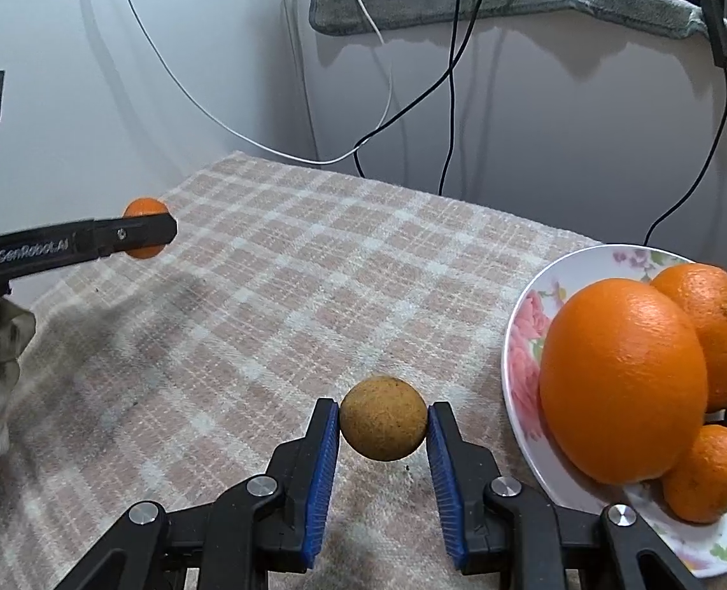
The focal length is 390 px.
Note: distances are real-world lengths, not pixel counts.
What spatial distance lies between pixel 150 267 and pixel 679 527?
1.203ft

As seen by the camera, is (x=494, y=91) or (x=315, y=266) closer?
(x=315, y=266)

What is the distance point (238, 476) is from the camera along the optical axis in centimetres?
15.6

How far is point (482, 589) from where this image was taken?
0.111 metres

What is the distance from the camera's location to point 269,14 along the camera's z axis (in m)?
0.398

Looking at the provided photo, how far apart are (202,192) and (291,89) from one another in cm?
23.0

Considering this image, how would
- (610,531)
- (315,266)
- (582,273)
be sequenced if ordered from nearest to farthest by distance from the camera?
(610,531), (582,273), (315,266)

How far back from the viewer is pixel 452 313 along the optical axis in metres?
0.212

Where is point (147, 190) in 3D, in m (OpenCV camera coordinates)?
(-0.234, -0.115, 0.368)

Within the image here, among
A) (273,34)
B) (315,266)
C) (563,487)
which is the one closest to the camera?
(563,487)

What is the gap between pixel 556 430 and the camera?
118 millimetres

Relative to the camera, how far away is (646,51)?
0.770 ft

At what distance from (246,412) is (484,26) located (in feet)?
1.316

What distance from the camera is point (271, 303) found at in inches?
9.28

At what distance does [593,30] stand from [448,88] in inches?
7.05

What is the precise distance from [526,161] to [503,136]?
3.7 centimetres

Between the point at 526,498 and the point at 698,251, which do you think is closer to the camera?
the point at 526,498

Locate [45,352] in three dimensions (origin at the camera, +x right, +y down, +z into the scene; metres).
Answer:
(-0.246, 0.040, 0.226)

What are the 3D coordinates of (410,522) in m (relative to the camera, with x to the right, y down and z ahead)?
(0.018, 0.089, 0.135)

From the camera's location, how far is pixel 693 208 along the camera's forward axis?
0.966ft

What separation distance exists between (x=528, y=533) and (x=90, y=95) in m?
0.432

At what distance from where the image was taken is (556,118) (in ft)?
1.118

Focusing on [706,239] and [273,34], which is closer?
[706,239]
